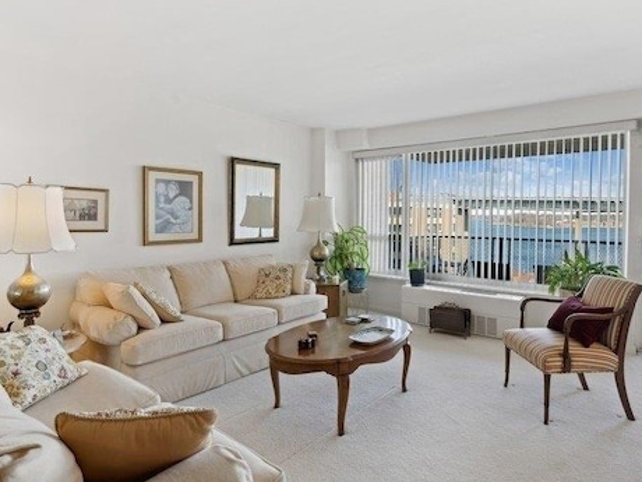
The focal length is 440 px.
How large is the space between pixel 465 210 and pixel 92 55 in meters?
4.24

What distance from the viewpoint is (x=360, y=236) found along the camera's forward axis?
6.02m

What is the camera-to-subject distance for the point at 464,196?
5474 mm

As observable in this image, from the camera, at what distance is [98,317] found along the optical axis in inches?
123

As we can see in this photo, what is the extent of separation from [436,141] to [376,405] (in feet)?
11.4

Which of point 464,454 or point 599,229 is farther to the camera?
point 599,229

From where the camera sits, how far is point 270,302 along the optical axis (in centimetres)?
430

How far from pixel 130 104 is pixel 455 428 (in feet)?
12.1

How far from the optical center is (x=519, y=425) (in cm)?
286

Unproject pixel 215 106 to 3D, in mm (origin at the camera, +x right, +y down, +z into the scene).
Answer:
(-1119, -1429, 4682)

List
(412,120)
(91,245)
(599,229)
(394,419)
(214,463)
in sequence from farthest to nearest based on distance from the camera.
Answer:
(412,120) → (599,229) → (91,245) → (394,419) → (214,463)

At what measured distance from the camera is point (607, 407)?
10.1 ft

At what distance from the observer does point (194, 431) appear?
128 centimetres

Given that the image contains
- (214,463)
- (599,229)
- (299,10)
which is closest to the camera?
(214,463)

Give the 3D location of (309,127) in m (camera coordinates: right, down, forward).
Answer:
(-0.16, -1.51, 5.85)

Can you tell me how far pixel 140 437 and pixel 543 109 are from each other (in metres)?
4.75

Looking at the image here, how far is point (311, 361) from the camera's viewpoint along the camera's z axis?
109 inches

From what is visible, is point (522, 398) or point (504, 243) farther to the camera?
point (504, 243)

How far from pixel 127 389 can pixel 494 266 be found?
14.1 ft

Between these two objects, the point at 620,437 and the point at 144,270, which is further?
the point at 144,270

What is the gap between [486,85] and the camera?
3.90 meters

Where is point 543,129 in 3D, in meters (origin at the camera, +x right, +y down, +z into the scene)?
(2.36, -1.19, 4.64)

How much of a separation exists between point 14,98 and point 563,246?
17.1 feet
